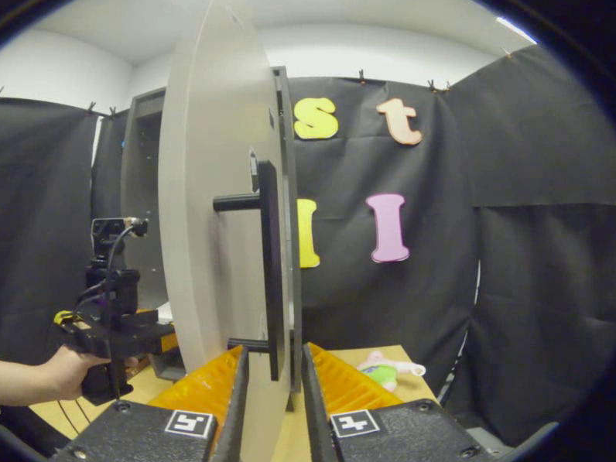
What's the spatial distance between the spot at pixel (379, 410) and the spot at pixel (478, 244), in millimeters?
1120 mm
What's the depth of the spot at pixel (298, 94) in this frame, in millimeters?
1084 mm
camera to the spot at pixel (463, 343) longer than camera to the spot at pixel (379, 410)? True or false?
true
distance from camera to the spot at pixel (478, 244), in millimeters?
909 mm
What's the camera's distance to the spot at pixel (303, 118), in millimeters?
1062 mm
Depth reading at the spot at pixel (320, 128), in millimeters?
1053 mm
